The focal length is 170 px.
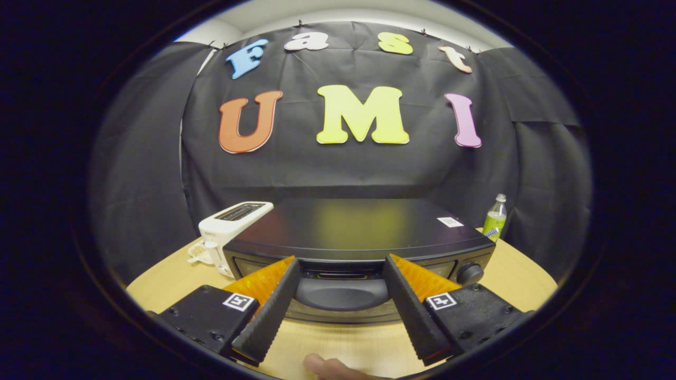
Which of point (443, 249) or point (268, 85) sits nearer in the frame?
point (443, 249)

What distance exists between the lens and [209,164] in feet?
1.789

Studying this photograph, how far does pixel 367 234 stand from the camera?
193mm

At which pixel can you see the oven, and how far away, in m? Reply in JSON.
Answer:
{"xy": [359, 227], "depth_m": 0.214}

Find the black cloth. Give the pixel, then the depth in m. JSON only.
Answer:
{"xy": [359, 163], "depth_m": 0.581}

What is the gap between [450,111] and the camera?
1.772ft

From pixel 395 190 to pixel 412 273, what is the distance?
20.06 inches

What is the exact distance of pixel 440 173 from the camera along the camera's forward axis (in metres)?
0.579

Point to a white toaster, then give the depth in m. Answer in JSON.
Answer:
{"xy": [232, 224], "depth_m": 0.269}

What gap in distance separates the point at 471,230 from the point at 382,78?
73.3cm

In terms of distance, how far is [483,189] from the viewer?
1.929ft

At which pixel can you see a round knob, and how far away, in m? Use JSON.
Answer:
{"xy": [469, 273], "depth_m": 0.129}

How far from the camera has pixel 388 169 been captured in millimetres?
581

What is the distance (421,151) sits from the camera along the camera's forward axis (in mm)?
573

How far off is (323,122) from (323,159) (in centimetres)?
16.5

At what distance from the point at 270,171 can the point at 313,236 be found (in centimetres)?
46.6

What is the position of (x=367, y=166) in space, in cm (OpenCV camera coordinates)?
(8.5, -10.5, 58.1)

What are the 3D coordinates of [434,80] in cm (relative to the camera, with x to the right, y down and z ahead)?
(43.8, -61.8, 53.5)

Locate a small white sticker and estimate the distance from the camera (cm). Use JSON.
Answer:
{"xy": [450, 221], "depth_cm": 21.2}

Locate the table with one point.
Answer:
[528, 287]

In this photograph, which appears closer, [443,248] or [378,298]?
[378,298]

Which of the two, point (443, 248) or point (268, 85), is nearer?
point (443, 248)

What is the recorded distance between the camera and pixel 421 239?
0.558 feet
